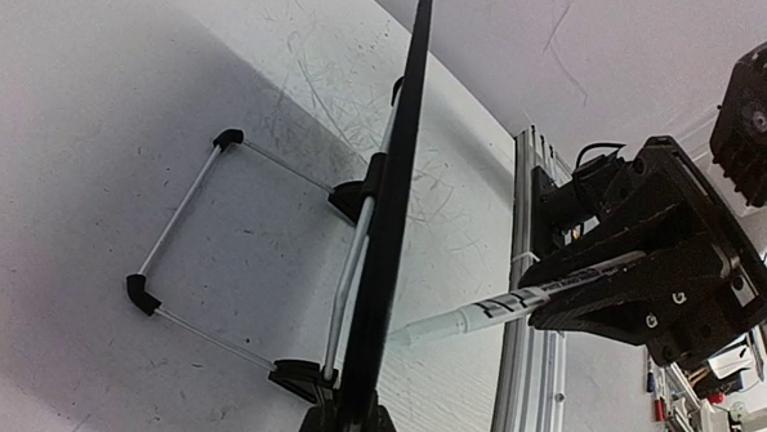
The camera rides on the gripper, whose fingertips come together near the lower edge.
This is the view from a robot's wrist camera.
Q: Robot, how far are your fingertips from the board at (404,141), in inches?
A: 2.6
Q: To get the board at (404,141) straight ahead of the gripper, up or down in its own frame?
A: up
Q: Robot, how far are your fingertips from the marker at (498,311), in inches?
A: 3.1
